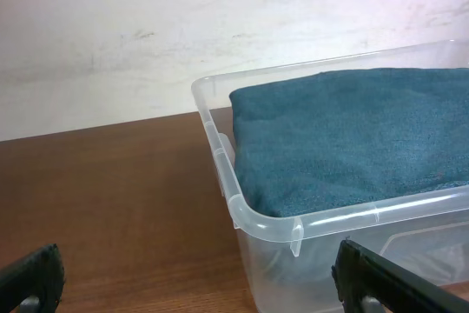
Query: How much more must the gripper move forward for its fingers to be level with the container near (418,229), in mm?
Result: 69
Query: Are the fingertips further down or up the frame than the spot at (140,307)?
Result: up
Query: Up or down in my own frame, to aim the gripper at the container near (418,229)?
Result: down
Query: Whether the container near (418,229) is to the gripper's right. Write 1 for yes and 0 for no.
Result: 1
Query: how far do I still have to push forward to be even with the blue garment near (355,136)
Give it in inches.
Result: 6.4
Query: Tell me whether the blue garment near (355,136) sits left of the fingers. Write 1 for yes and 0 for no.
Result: 0
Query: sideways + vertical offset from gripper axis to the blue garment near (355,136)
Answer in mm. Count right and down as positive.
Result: [137, 20]
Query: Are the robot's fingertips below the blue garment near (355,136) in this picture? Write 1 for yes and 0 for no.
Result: 1
